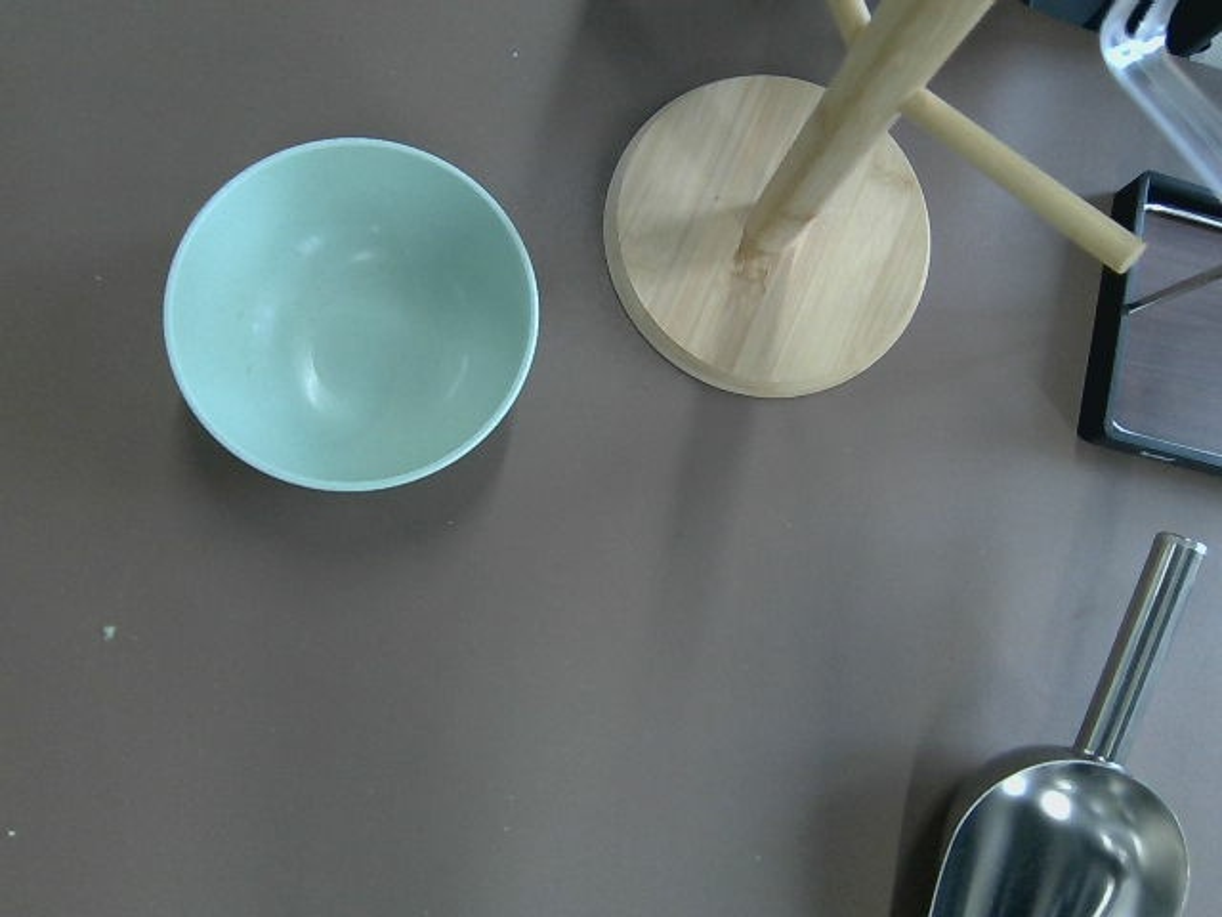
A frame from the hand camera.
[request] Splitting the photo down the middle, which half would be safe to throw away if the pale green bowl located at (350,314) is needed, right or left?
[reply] right
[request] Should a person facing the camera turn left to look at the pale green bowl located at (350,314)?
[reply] no
